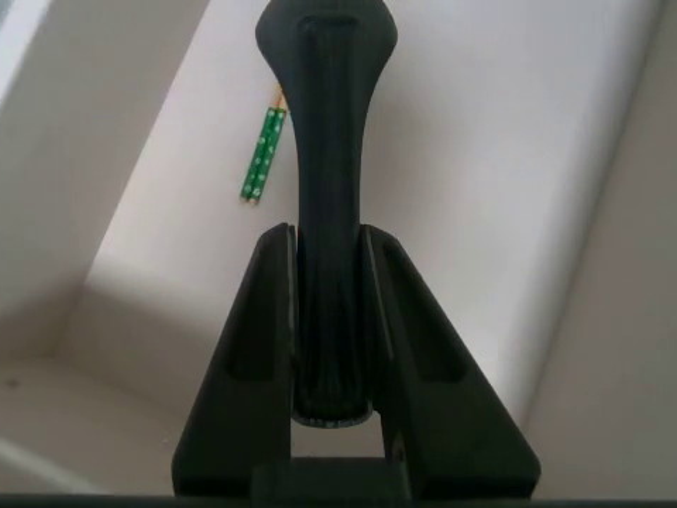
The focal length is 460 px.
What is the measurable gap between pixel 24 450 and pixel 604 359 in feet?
1.047

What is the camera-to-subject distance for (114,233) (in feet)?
1.096

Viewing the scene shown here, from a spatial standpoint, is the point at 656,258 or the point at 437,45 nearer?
the point at 656,258

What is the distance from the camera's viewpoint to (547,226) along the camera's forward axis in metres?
0.353

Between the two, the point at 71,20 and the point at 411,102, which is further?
the point at 411,102

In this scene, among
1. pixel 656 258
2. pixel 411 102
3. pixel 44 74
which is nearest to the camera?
pixel 44 74

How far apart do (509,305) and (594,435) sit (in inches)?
3.94

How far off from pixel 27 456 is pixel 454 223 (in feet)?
0.982

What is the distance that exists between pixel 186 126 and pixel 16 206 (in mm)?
144

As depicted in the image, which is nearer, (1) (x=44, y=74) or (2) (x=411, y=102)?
(1) (x=44, y=74)

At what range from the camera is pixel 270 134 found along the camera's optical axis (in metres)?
0.340

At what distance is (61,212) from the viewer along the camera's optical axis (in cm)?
27.3

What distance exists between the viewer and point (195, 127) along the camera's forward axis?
13.50 inches

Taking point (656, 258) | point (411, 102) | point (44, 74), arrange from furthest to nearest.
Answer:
point (411, 102)
point (656, 258)
point (44, 74)

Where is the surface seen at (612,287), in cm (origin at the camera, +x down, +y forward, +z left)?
(2.1, 30.6, -17.0)

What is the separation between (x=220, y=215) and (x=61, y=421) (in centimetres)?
17.0

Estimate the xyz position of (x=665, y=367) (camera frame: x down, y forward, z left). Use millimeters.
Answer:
(57, 246, -162)

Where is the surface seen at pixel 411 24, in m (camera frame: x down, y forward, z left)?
(-0.175, 0.357, -0.054)

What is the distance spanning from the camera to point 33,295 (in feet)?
0.902

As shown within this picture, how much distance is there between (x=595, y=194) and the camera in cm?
35.3

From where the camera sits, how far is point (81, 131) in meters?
0.263

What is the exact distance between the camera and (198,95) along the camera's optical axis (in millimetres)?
344

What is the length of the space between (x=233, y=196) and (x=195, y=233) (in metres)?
0.040
